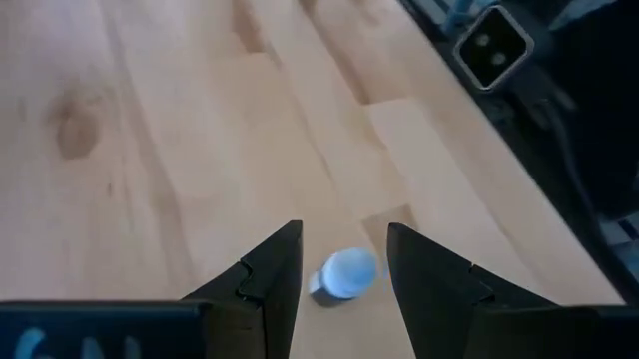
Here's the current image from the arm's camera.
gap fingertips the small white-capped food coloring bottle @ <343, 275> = 1.6 centimetres.
